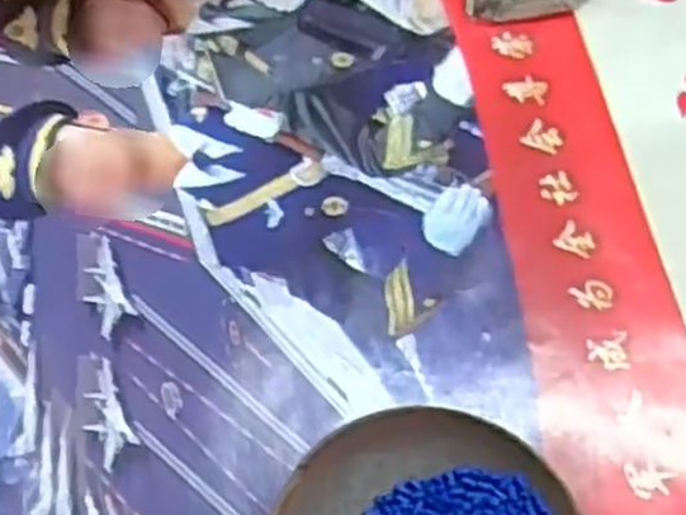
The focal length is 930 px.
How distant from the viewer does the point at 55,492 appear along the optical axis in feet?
1.122

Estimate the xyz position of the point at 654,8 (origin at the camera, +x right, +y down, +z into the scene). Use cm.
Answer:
(15.9, -12.6, 49.1)

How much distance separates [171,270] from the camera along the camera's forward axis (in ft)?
1.290

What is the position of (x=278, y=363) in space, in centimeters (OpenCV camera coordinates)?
(-2.7, 4.4, 37.7)

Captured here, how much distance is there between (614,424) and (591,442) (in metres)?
0.014

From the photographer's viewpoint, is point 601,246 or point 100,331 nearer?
point 100,331

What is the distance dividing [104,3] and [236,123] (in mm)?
93

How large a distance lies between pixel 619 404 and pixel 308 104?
193mm

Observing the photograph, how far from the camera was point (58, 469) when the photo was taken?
34.6cm

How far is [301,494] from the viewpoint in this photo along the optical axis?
0.340 meters

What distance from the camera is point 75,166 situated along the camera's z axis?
411 millimetres

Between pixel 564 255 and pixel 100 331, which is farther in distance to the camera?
pixel 564 255

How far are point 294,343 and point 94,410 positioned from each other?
0.279ft

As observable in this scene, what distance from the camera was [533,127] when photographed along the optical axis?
0.449 meters

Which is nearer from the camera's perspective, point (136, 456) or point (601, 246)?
point (136, 456)

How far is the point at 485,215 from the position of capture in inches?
16.58

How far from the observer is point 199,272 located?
0.394 m

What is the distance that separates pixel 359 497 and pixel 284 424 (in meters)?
0.043

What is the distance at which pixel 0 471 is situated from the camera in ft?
1.130

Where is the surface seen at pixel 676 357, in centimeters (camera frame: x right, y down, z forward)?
(14.1, 4.3, 39.8)

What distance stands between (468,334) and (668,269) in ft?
0.327

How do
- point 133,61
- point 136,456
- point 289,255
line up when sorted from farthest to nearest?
point 133,61 → point 289,255 → point 136,456

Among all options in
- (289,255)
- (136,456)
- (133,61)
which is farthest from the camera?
(133,61)
